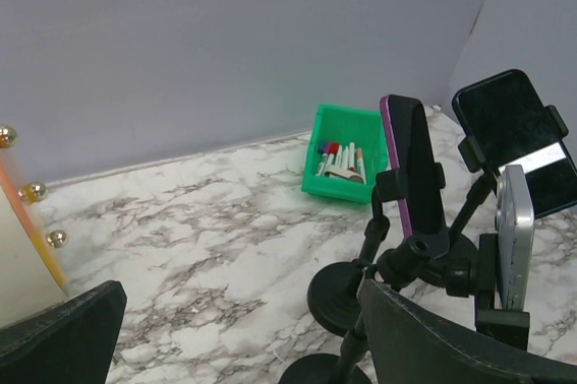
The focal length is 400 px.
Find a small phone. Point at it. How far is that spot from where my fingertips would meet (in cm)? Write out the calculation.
Where the fingertips would meet: pixel (242, 290), depth ≈ 14.9 cm
Small phone: pixel (514, 218), depth ≈ 17.9 cm
Forward = object depth - fingertip depth = 17.9 - 14.9 = 3.0 cm
Right of the fingertips ≈ 12.2 cm
Down from the fingertips ≈ -2.8 cm
Distance = √(forward² + right² + down²) = √(3.0² + 12.2² + (-2.8)²) = 12.9 cm
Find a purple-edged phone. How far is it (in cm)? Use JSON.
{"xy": [403, 113], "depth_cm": 34.2}
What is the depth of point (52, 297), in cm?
40.8
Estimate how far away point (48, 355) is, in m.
0.096
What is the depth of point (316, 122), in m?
0.664
